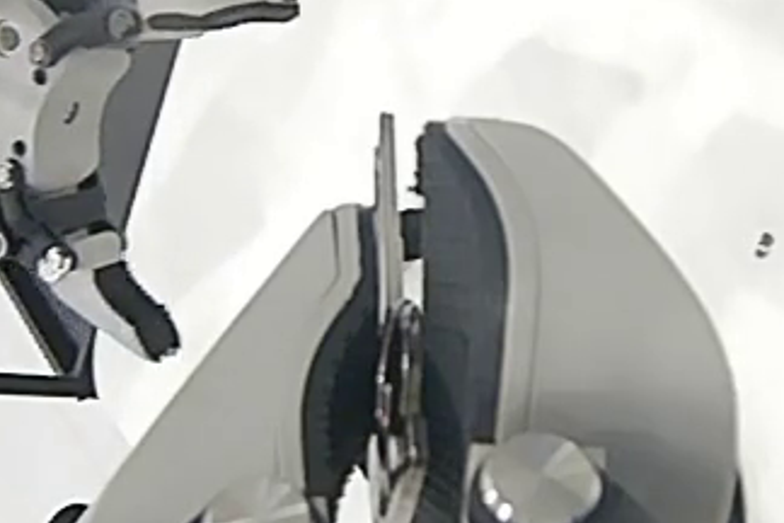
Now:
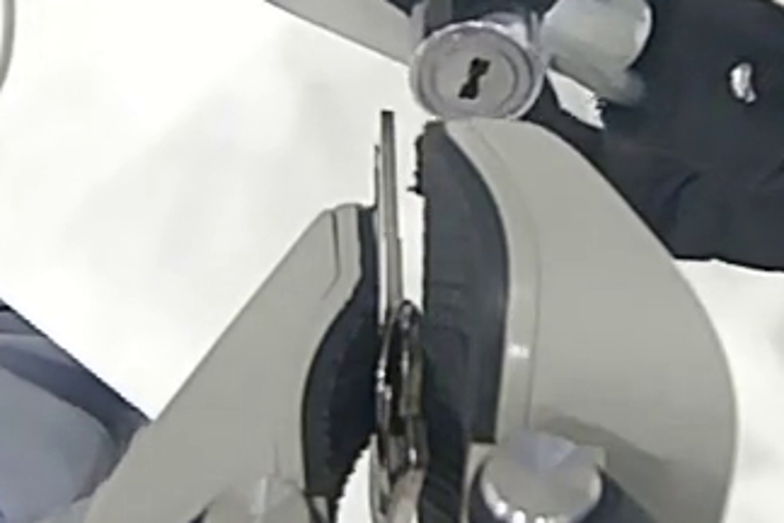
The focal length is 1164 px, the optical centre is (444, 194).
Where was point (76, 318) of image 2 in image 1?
out of view
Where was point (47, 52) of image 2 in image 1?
hidden
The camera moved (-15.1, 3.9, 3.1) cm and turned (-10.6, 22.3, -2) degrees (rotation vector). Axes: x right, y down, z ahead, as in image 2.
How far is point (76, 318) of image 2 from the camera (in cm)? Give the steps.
Match in image 1: out of view, so can't triangulate
Depth ≈ 51.2 cm
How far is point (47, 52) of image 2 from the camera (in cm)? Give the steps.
Match in image 1: hidden, so can't triangulate
Depth ≈ 52.4 cm
